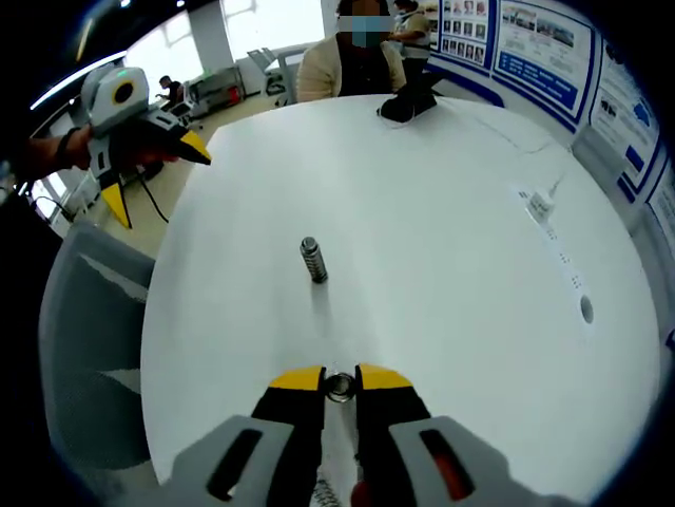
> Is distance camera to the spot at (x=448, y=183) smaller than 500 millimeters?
yep
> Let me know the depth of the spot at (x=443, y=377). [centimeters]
15.7 centimeters
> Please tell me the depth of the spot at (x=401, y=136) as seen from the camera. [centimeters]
35.5 centimeters
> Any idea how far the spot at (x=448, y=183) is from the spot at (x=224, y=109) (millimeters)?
4519 millimeters
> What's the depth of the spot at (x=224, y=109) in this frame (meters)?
2.999 meters
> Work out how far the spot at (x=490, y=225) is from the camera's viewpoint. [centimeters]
23.6 centimeters
